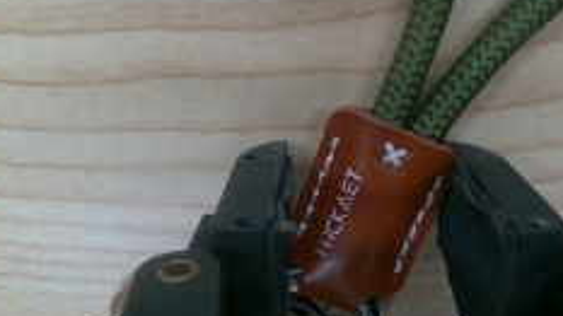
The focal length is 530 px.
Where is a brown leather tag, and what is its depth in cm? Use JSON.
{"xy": [366, 208], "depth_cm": 8.2}
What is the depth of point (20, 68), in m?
0.101
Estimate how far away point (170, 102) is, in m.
0.103
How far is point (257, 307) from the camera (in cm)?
7.2
